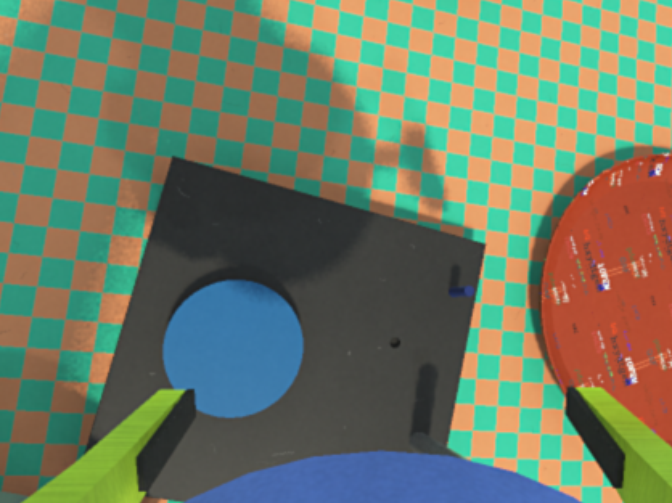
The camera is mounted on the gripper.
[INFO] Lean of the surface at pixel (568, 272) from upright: 90 deg
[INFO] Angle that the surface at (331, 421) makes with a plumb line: 90 deg
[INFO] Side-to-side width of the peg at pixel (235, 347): 5.4 centimeters
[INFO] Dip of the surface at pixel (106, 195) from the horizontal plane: 0 deg
